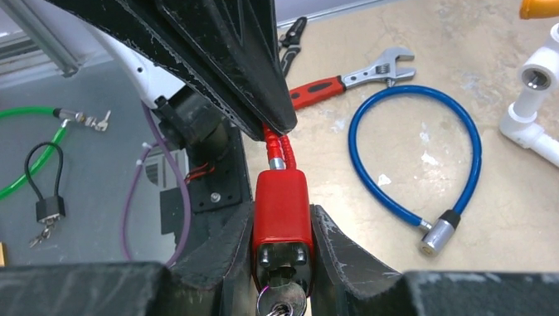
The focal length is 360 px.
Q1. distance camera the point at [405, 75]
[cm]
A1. 54.7 cm

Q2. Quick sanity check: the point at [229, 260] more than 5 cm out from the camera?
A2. yep

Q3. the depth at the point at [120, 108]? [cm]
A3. 61.7 cm

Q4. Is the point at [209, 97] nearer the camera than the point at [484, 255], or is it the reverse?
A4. the point at [209, 97]

